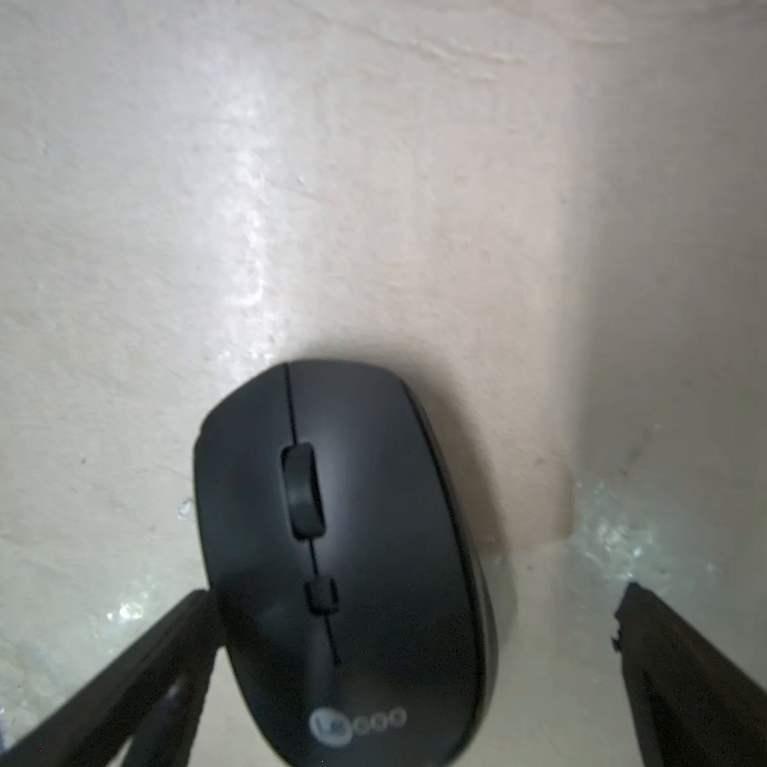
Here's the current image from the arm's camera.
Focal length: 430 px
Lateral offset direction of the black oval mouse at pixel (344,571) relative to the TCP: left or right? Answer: Compared with the jaws, the black oval mouse at pixel (344,571) is off to the left.
